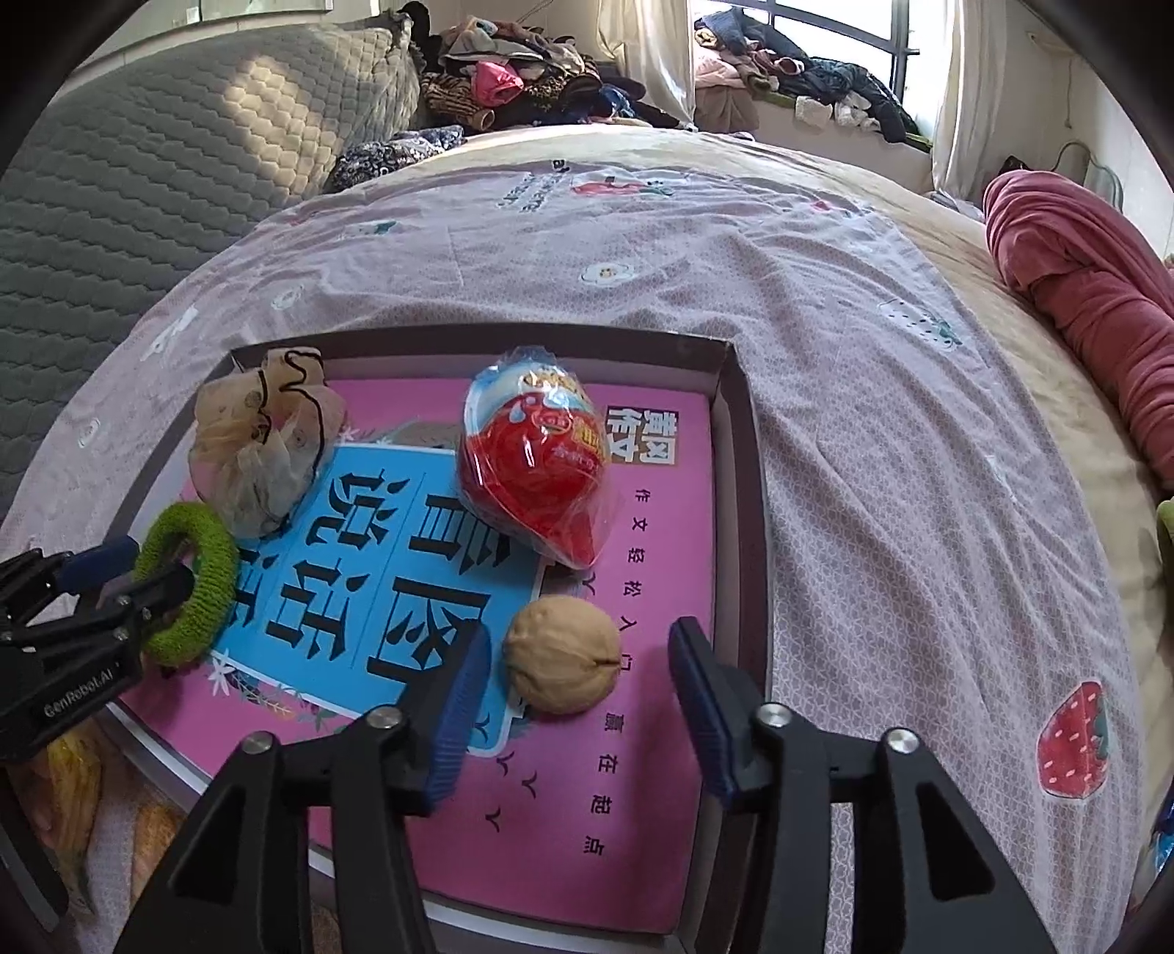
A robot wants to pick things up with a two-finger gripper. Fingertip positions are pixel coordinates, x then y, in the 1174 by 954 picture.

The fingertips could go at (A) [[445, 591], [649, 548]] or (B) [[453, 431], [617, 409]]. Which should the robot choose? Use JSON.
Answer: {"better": "B", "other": "slips"}

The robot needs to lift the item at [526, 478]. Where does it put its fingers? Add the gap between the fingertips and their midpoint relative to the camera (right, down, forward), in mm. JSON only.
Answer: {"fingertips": [[415, 495], [643, 437]], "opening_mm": 83, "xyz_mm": [-18, -16, 154]}

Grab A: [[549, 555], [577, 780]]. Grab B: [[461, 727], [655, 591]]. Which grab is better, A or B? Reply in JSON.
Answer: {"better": "B", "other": "blocked"}

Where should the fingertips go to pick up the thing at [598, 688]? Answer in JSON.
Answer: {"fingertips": [[478, 690], [649, 633]]}

